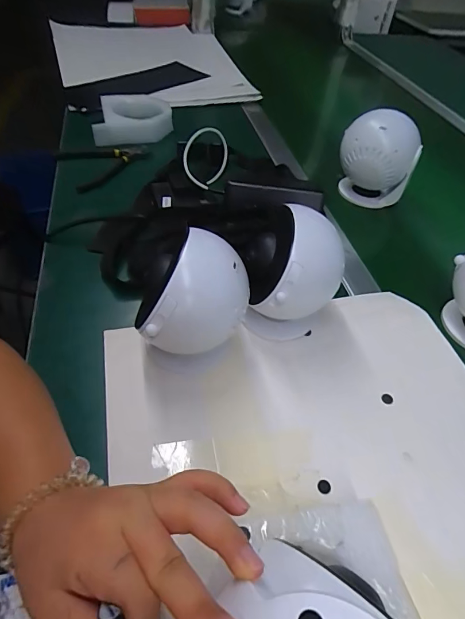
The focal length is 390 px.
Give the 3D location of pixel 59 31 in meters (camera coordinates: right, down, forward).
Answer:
(-0.516, -0.829, 1.175)

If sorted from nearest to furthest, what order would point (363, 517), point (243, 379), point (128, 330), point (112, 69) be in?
point (363, 517)
point (243, 379)
point (128, 330)
point (112, 69)

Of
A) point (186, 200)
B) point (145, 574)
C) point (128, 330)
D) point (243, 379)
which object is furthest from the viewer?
point (186, 200)

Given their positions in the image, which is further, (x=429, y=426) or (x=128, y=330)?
(x=128, y=330)

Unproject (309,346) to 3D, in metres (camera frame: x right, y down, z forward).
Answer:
(0.080, 0.038, 0.406)

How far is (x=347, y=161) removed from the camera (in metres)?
0.57

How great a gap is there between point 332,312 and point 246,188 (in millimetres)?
194

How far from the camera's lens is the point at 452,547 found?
289mm

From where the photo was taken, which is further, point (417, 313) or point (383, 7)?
point (383, 7)

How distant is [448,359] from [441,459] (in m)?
0.10

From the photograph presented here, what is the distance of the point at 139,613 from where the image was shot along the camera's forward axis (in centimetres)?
16.5

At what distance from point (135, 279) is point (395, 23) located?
198.7 cm

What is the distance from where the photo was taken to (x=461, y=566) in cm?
28.2

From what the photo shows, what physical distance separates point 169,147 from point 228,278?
404 mm

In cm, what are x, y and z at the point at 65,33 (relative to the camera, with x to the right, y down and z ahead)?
(-49.0, -80.9, 115.4)

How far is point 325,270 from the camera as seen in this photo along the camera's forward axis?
0.35 m

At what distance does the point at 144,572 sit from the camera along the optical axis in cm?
16.8

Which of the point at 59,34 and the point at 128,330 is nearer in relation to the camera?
the point at 128,330

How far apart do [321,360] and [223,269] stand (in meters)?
0.15

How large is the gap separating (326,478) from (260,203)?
12.90 inches

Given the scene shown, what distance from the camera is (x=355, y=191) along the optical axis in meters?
0.63

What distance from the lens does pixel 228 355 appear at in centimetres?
37.9

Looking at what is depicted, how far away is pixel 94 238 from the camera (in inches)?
19.91
